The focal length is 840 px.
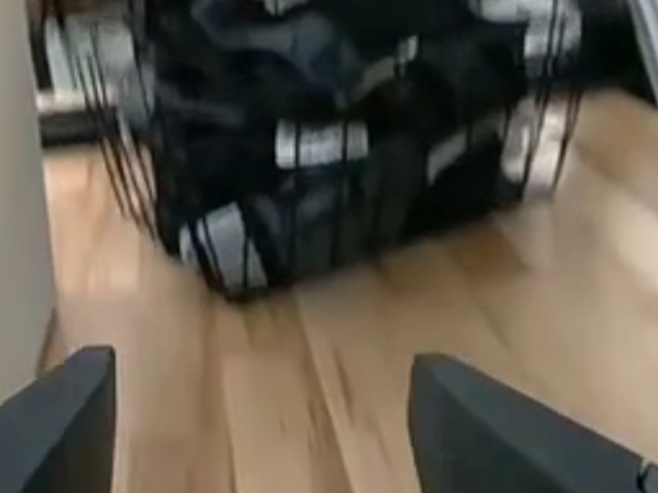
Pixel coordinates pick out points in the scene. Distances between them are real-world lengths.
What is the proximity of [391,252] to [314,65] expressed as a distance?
0.11 m

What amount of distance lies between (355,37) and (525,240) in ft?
0.47

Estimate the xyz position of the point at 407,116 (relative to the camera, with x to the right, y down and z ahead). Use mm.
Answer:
(41, -71, 467)

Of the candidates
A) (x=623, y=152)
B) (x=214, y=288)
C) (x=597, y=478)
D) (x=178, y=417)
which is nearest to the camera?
(x=597, y=478)

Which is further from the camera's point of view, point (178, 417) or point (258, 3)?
point (258, 3)

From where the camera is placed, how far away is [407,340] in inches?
15.09

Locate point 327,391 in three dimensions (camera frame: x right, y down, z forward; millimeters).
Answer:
(-2, 61, 351)

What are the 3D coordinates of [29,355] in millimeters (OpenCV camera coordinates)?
(-141, 51, 375)

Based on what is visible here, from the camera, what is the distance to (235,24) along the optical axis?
18.17 inches

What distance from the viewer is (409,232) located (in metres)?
0.47

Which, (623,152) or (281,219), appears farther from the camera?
(623,152)

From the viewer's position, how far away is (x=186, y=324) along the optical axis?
0.40 meters

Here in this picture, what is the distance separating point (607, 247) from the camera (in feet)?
1.49

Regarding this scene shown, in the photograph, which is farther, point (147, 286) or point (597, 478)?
point (147, 286)

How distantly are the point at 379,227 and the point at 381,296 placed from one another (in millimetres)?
54

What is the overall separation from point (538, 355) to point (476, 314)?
3.9 centimetres

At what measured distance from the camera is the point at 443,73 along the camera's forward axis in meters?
0.47

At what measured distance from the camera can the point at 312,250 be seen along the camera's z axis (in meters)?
0.44

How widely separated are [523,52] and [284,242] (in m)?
0.18

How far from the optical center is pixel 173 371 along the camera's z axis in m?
0.36

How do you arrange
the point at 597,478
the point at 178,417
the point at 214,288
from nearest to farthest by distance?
the point at 597,478 < the point at 178,417 < the point at 214,288

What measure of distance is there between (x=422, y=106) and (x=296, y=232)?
0.328 ft

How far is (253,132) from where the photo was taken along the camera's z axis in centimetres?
45.4
